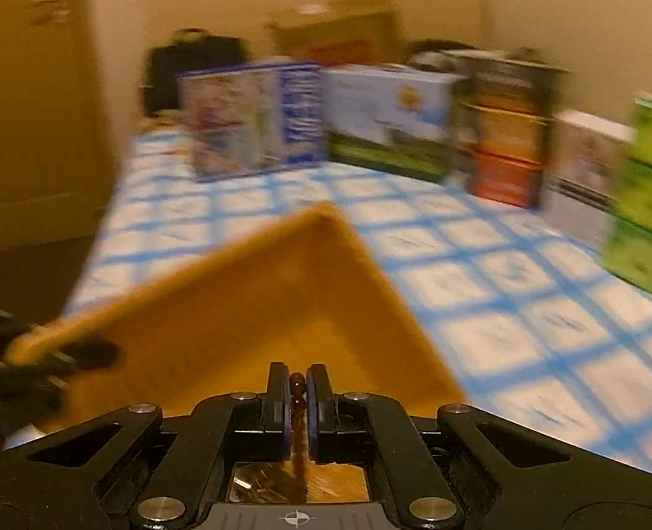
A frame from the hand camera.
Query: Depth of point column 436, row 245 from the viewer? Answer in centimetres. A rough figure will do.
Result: 66 cm
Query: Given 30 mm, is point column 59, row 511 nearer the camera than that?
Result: No
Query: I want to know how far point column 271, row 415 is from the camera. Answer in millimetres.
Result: 92 mm
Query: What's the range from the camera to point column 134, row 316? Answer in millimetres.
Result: 276 mm
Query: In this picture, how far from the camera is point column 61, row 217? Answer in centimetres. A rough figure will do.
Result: 173 cm
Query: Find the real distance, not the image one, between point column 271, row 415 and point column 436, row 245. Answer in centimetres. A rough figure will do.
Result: 59 cm
